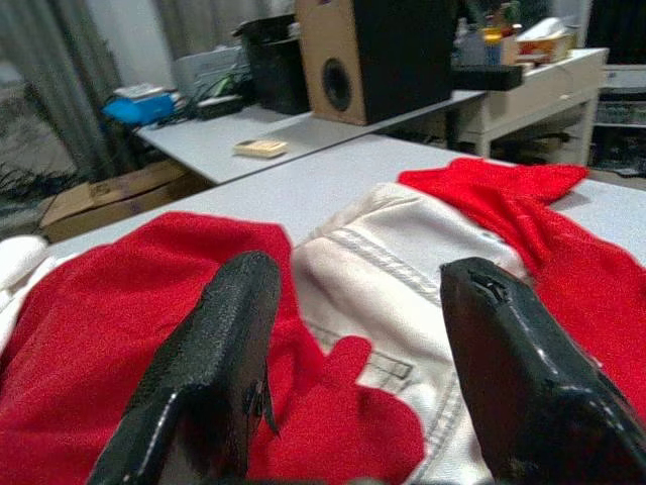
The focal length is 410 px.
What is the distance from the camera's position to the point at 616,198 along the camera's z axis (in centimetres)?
43.9

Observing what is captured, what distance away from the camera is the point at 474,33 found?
100.4cm

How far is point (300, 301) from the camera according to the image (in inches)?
10.64

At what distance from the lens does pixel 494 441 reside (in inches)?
2.92

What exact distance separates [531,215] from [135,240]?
0.831ft

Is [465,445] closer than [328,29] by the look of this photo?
Yes

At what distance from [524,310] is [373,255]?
18.7 cm

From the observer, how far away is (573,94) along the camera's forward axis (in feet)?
3.75

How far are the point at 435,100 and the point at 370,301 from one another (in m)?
0.81

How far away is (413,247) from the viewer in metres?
0.25

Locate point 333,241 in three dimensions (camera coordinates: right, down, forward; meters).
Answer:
(0.006, -0.002, 0.269)

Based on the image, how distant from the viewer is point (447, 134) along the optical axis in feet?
3.33

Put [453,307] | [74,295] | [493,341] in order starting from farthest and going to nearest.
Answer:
[74,295] → [453,307] → [493,341]

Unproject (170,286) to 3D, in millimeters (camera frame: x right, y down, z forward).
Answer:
(-91, 24, 242)

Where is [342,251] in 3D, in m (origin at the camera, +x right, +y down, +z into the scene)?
(0.012, 0.004, 0.264)

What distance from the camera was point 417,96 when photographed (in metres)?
0.90

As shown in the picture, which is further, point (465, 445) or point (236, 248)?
point (236, 248)

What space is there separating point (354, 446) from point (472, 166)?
0.45 meters

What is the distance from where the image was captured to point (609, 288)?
21.2cm

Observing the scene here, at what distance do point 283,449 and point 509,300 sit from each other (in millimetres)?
124

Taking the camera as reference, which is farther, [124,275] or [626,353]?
[124,275]

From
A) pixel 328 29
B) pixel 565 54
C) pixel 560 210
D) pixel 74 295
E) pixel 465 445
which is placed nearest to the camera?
pixel 465 445

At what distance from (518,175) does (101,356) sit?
46.2cm
